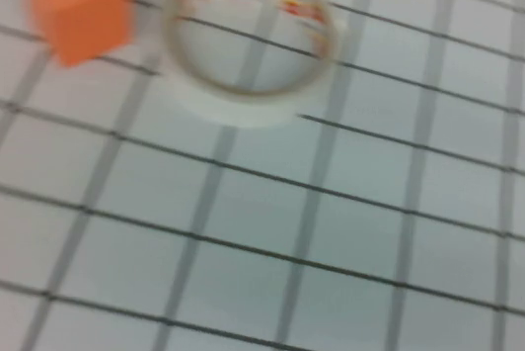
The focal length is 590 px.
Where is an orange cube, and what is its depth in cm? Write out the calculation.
Location: (80, 26)
Endpoints: (38, 31), (131, 31)
Size in pixels = 131 − 38 = 93 px
Real size ≈ 4.4 cm
Distance from the camera = focal length × real size / size in pixels = 590 × 4.4 / 93 = 27.9 cm
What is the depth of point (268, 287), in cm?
26.3
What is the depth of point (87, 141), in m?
0.276
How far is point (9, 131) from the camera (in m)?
0.271
